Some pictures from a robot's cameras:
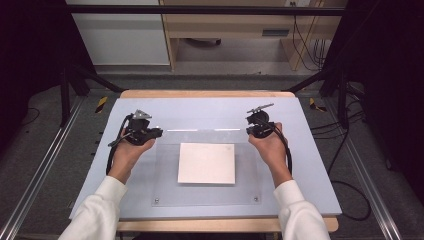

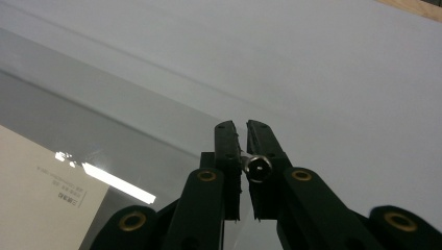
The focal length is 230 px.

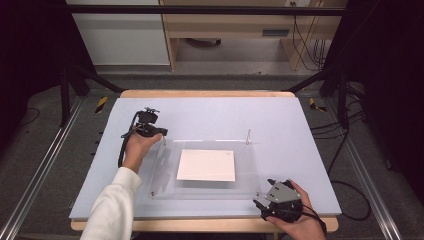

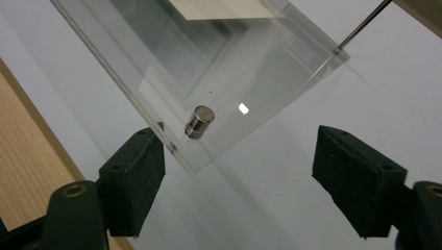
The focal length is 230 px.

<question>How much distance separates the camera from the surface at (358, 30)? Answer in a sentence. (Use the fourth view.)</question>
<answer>The distance between the camera and the surface at (358, 30) comes out to 22.8 cm.</answer>
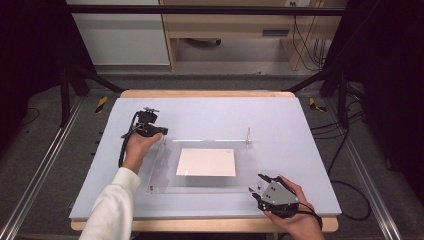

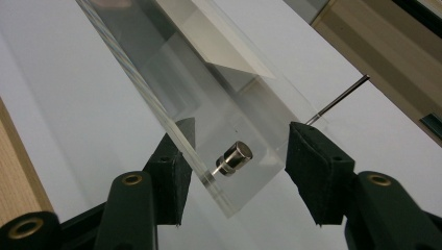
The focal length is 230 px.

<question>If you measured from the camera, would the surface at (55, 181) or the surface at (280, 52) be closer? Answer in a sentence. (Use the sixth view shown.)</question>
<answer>Between the surface at (55, 181) and the surface at (280, 52), the one closer to the camera is the surface at (55, 181).</answer>
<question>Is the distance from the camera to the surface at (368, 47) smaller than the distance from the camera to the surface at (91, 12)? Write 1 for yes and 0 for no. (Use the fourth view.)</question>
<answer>0</answer>
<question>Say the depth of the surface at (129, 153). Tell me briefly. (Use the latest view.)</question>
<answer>The depth of the surface at (129, 153) is 15.3 cm.</answer>
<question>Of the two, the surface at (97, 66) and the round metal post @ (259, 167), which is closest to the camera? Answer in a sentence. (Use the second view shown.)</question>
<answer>Of the round metal post @ (259, 167) and the surface at (97, 66), the one nearer the lens is the round metal post @ (259, 167).</answer>
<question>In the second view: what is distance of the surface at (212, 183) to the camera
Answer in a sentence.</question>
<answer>The distance between the camera and the surface at (212, 183) comes out to 6.9 cm.</answer>
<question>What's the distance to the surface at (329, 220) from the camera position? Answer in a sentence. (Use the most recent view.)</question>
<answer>The camera is separated from the surface at (329, 220) by 7.4 cm.</answer>
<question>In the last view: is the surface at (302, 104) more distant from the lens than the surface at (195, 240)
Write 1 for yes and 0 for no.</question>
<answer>1</answer>
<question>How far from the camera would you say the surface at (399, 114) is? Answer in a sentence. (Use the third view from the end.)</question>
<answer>The surface at (399, 114) lies at roughly 22.0 cm from the camera.</answer>
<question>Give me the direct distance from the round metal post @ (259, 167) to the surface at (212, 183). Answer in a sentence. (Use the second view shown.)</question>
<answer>A string stretched from the round metal post @ (259, 167) to the surface at (212, 183) would measure 1.9 cm.</answer>
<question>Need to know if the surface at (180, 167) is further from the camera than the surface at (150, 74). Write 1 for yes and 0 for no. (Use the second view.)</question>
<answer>0</answer>
